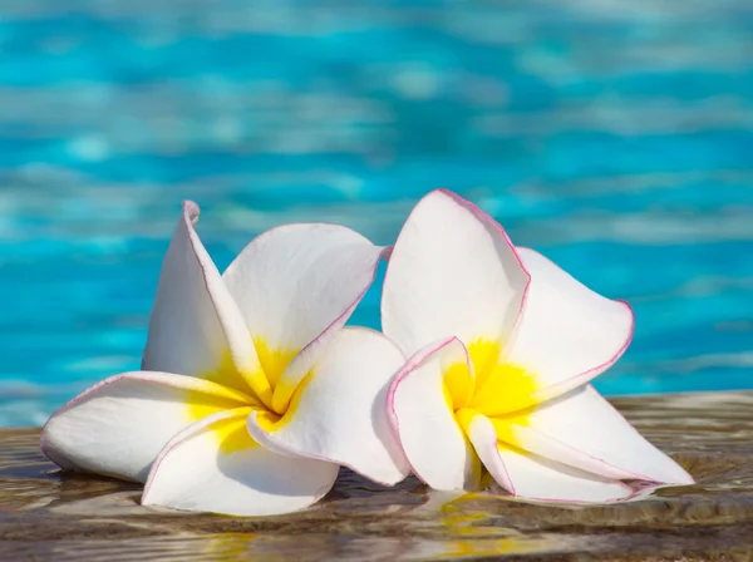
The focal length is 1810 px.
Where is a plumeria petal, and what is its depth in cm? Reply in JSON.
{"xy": [129, 422], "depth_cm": 37.5}
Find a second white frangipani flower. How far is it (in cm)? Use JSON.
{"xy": [245, 380], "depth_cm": 37.4}
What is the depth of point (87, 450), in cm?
38.0
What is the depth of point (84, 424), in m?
0.379
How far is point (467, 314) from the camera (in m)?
0.373
